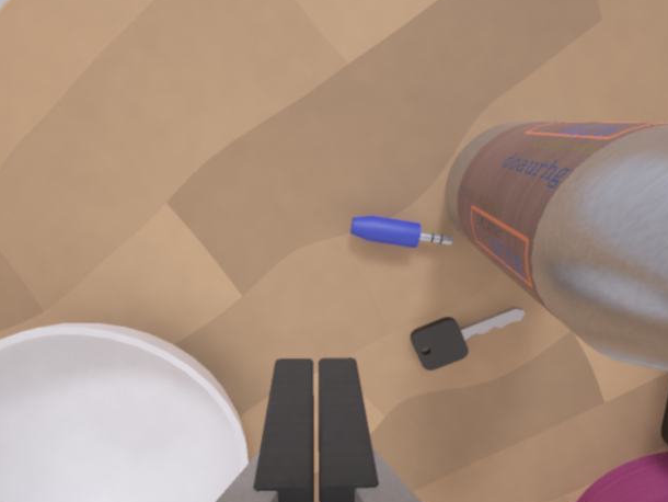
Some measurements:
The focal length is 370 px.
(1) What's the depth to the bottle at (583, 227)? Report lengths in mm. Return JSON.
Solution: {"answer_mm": 69}
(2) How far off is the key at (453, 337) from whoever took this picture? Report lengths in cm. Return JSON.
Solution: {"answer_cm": 16.3}
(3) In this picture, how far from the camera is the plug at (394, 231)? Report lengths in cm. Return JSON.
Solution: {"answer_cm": 14.0}
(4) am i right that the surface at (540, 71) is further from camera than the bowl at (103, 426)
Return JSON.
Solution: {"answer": false}
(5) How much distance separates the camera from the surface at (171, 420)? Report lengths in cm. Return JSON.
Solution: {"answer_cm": 17.5}
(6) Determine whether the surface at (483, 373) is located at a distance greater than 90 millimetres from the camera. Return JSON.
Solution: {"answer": true}
